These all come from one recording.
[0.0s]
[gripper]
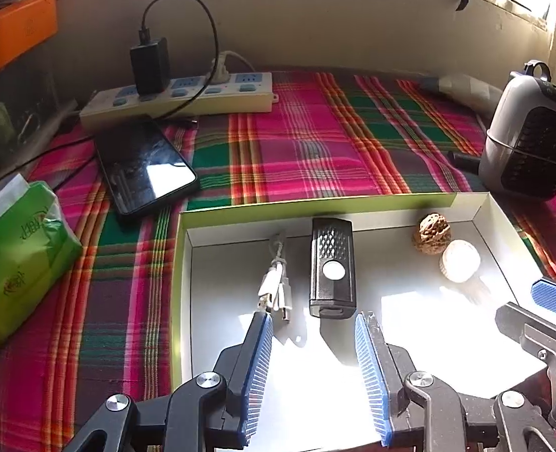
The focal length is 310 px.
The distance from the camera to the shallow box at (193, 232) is 20.4 cm.
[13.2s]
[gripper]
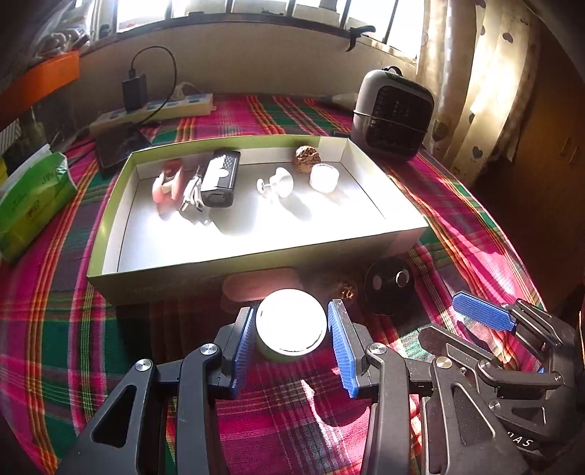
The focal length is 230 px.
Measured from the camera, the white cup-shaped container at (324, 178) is 21.0 cm away.
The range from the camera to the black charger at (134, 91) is 25.1 cm.
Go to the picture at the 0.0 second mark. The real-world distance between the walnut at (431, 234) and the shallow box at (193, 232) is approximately 16.4 cm.
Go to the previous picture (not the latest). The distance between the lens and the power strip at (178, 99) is 33.3 cm.
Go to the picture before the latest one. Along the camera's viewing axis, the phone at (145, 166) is 26.7 cm out.
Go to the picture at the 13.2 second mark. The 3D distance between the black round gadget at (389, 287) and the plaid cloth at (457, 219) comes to 20.2 cm.
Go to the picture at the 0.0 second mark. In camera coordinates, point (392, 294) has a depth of 19.1 cm.
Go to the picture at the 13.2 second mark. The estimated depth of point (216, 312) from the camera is 12.9 cm.
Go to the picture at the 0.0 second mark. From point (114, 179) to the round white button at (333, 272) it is 21.2 cm.
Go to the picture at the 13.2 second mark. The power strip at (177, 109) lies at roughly 29.8 cm from the camera.
